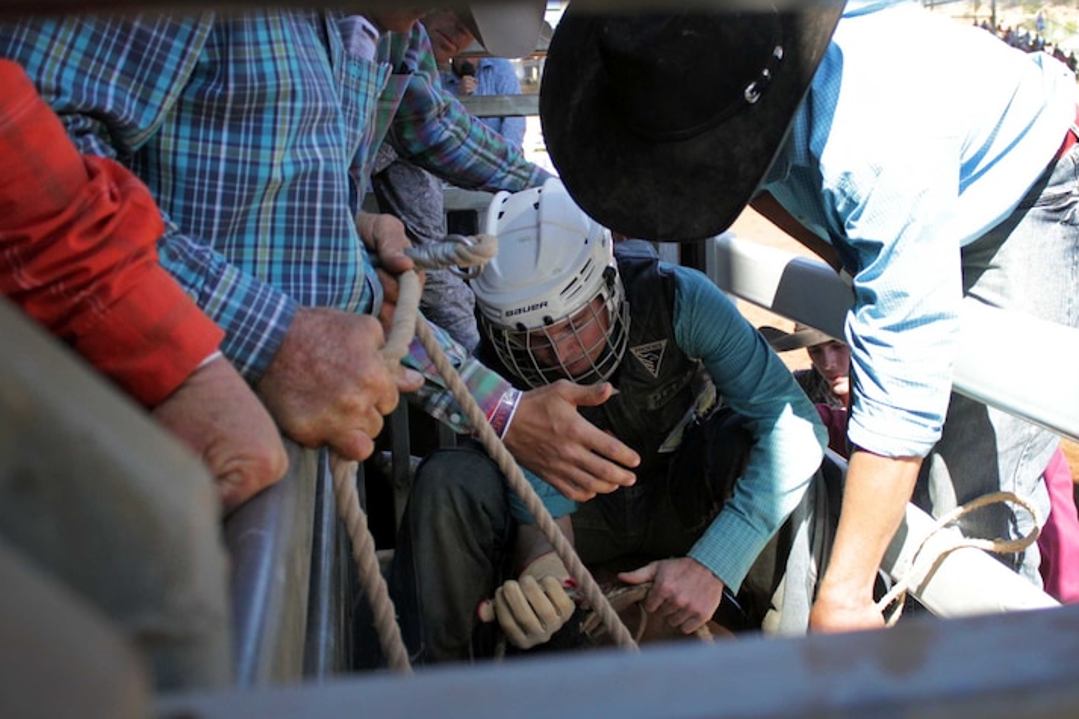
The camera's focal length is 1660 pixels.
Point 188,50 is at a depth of 154.3 cm.
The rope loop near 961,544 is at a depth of 199.6 cm.
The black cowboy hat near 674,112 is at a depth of 195.5 cm.
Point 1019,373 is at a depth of 181.3 cm.
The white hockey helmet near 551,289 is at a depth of 219.6 cm.
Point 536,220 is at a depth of 229.5 cm.
